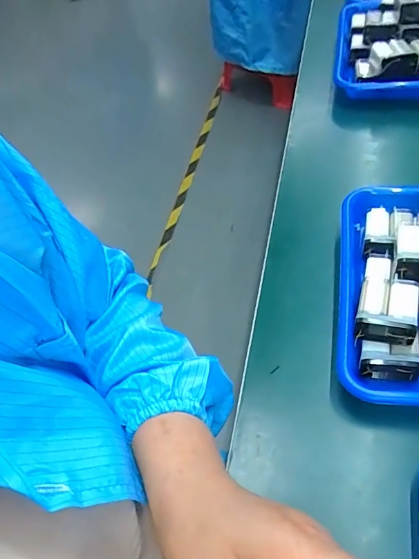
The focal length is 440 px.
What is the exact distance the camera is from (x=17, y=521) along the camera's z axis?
18.5cm

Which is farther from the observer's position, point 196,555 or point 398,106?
point 398,106

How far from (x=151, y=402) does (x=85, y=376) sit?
0.04 metres

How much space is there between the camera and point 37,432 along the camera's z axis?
0.20 m

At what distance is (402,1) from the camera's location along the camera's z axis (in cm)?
69.2

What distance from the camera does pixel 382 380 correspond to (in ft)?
1.11

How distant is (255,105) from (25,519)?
259.1 cm

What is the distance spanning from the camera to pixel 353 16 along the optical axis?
2.492 feet

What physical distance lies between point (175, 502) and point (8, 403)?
0.302ft

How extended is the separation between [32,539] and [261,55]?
2.26 metres

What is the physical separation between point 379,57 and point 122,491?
0.63 metres

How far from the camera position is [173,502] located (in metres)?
0.21

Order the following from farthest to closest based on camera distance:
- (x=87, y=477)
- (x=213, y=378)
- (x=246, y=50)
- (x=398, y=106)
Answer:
(x=246, y=50) → (x=398, y=106) → (x=213, y=378) → (x=87, y=477)

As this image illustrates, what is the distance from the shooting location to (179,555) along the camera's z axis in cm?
18.8

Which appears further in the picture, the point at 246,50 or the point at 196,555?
the point at 246,50

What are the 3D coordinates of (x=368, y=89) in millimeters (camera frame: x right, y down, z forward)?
(214, -241, 618)

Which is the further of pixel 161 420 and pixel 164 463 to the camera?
pixel 161 420

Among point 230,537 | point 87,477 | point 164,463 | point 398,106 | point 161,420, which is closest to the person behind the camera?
point 230,537

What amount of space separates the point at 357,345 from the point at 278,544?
0.21 m

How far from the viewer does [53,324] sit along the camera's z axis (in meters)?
0.24

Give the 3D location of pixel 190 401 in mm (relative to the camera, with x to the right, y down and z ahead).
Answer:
(-12, 84, 286)

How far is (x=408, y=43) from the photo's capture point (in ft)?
2.06

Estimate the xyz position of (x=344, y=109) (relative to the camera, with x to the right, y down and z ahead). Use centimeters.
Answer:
(19.0, -22.3, 64.1)
